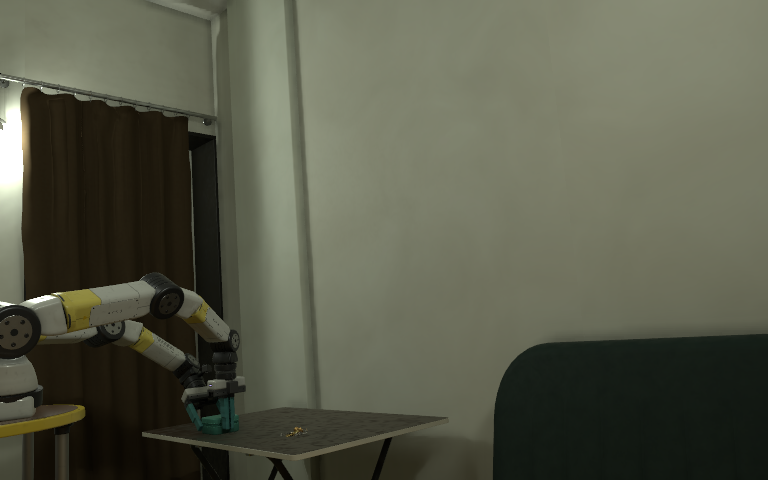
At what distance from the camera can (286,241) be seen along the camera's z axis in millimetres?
2658

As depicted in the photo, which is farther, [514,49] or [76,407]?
[514,49]

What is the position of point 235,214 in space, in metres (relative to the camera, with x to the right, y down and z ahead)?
(-0.722, -0.124, 3.047)

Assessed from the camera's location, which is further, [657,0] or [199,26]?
[199,26]

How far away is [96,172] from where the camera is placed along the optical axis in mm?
2692

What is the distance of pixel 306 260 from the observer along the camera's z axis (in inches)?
103.08

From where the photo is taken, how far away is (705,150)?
151.5cm

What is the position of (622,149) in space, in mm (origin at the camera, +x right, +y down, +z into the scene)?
(634, -241, 1664)

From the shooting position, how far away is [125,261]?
274.8 centimetres

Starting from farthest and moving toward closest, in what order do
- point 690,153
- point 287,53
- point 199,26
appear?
point 199,26
point 287,53
point 690,153

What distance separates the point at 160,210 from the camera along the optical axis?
285.8 cm

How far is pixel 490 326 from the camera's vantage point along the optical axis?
1.94 meters

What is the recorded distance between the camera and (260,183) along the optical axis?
2820 mm

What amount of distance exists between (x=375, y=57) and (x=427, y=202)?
2.071 ft

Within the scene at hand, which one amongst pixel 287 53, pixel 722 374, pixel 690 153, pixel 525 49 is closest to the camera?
pixel 722 374

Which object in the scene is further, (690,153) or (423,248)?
(423,248)

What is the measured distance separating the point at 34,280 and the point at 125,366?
519 millimetres

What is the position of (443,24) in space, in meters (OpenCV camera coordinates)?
(0.203, -0.735, 2.136)

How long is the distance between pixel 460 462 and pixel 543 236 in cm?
77.7

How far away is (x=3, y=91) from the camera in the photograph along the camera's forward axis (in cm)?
255.4

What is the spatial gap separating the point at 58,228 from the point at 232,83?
1.04m

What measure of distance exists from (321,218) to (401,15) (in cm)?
84.6

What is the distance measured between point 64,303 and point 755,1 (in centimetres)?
175.7
